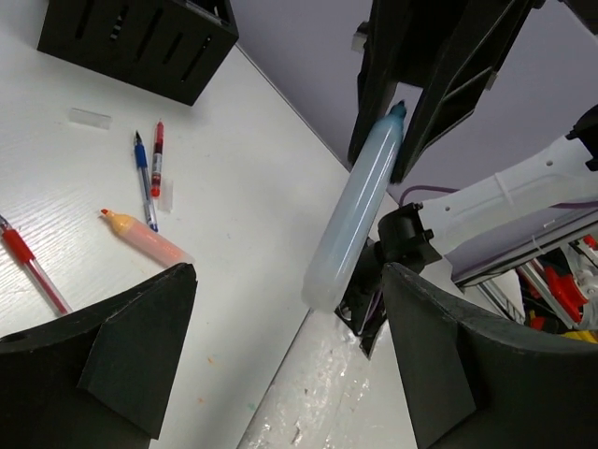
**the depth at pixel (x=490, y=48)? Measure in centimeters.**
17.0 centimeters

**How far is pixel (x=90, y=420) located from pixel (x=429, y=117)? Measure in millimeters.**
146 millimeters

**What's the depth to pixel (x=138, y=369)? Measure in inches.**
3.9 inches

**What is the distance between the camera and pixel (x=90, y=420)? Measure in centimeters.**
7.7 centimeters

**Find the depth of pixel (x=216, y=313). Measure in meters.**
0.388 meters

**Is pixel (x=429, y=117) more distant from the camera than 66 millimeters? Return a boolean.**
True

